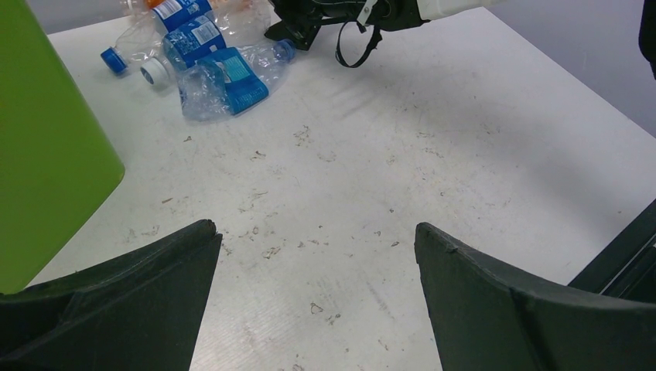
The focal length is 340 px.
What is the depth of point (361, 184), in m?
0.44
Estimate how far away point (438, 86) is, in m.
0.55
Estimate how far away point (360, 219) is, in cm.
41.5
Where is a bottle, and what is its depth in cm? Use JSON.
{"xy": [235, 76], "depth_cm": 47.1}
